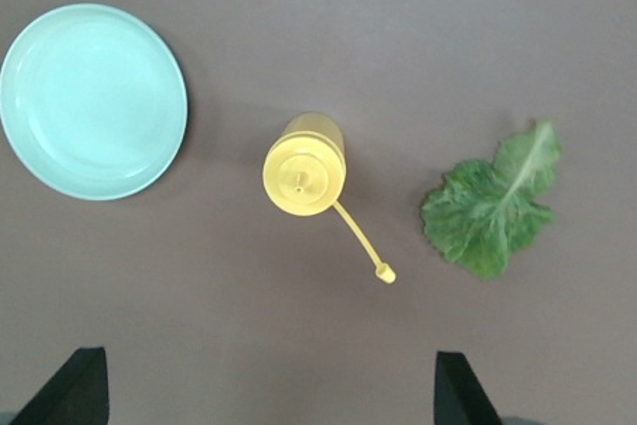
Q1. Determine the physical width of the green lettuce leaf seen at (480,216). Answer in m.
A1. roughly 0.105m

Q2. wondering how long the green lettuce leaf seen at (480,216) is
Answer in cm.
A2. roughly 16.3cm

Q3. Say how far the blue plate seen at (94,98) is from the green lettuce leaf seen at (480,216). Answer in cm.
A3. roughly 41.7cm

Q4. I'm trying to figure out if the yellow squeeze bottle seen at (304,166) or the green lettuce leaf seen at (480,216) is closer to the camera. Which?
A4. the yellow squeeze bottle

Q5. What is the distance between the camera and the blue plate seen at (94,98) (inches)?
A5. roughly 22.9in

